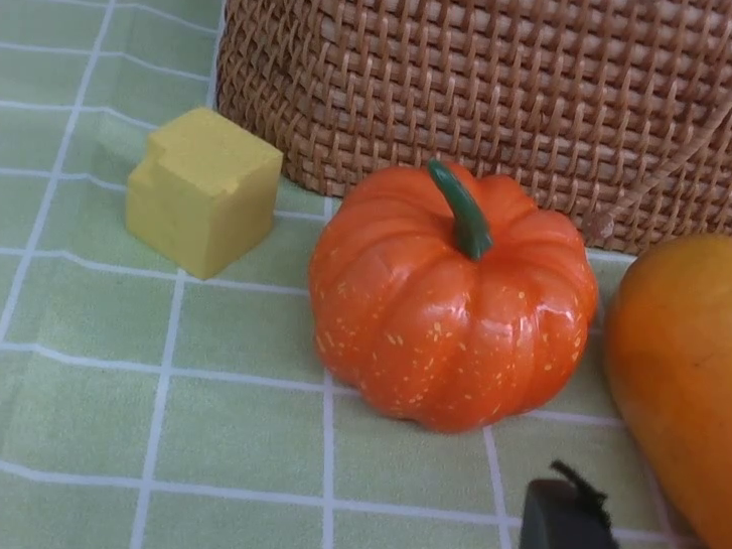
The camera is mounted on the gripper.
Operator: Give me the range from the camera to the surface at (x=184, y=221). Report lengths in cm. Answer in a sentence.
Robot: The camera sees the surface at (x=184, y=221) at a depth of 28.1 cm.
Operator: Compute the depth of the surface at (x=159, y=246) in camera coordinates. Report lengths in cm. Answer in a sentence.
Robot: Seen from the camera, the surface at (x=159, y=246) lies at a depth of 29.4 cm.
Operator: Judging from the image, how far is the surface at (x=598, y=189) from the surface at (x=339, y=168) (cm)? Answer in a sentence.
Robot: The Euclidean distance from the surface at (x=598, y=189) to the surface at (x=339, y=168) measures 9.1 cm.
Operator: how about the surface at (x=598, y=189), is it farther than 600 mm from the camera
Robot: no
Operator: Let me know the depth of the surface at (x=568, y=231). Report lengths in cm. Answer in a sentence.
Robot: In camera coordinates, the surface at (x=568, y=231) has a depth of 26.4 cm.
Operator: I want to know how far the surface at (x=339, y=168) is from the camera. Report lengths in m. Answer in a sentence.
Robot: Relative to the camera, the surface at (x=339, y=168) sits at a depth of 0.326 m.
